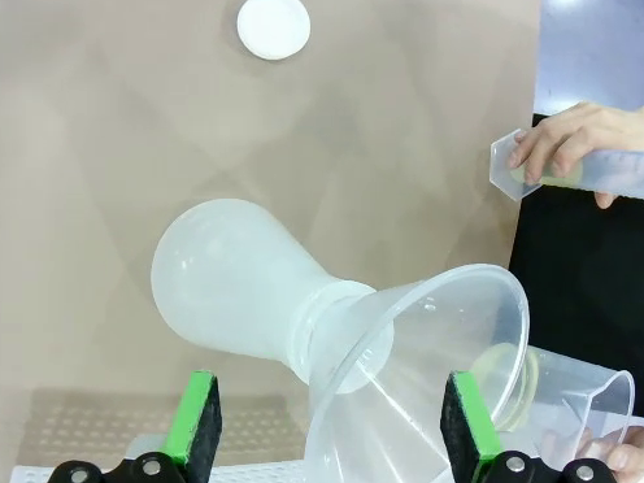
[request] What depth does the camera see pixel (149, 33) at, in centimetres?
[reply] I'd estimate 28.4 cm.
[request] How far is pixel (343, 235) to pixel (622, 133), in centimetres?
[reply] Around 26.0 cm, point to point.
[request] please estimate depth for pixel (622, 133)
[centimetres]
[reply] Depth: 34.1 cm.
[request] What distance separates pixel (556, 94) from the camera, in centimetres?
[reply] 181.5 cm or so.
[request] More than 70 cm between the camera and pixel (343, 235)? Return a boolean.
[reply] false
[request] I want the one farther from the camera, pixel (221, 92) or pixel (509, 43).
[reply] It would be pixel (509, 43).
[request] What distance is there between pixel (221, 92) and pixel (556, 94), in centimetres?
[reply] Close to 193.2 cm.
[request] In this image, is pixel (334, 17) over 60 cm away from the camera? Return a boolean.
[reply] false
